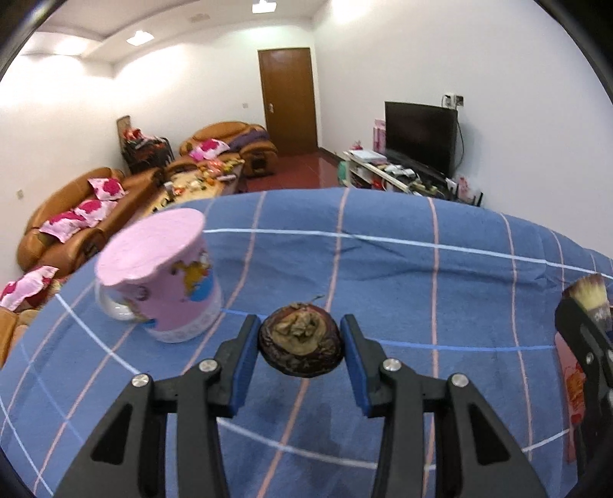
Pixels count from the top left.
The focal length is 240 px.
Is the spot at (153, 90) out past 19 ft from the camera? Answer yes or no. No
Give the depth of the spot at (223, 107) relative to the camera. Roughly is fine. ~10 ft
Which of these two is further from the camera: the spot at (456, 246), the spot at (469, 365)? The spot at (456, 246)
What is the distance between the camera and the spot at (165, 181)? Roughly is fine. ~9 ft
What is the true 3D distance from the spot at (469, 365) to the spot at (165, 181)? Roughly is fine. ~11 ft
